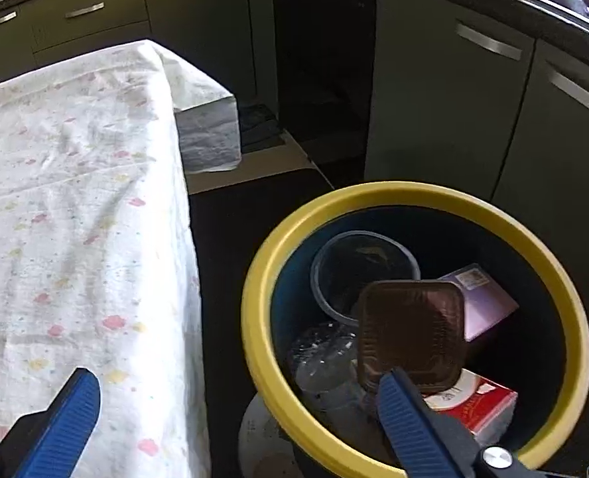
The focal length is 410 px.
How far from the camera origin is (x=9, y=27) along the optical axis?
108.6 cm

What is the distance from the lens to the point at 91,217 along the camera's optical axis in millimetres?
220

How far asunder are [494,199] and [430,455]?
630 millimetres

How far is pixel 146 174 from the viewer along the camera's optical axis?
0.25m

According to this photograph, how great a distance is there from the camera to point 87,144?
283mm

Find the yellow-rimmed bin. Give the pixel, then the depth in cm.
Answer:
(262, 292), 23.8 cm

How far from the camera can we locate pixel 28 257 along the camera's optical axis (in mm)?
197

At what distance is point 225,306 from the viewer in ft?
3.35

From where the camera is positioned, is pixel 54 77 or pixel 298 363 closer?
pixel 298 363

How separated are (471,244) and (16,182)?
0.36 m

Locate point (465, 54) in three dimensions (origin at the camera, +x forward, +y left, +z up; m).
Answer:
(0.571, -0.283, 0.299)

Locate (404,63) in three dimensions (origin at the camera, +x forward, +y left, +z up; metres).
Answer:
(0.733, -0.225, 0.345)

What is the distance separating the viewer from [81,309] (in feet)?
0.56

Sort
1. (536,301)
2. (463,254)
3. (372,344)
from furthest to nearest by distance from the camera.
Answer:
(463,254) → (536,301) → (372,344)

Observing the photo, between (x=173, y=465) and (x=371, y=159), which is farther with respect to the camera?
(x=371, y=159)

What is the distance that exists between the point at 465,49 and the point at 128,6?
4.069 ft

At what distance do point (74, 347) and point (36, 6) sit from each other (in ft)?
5.05

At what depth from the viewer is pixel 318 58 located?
42.20 inches
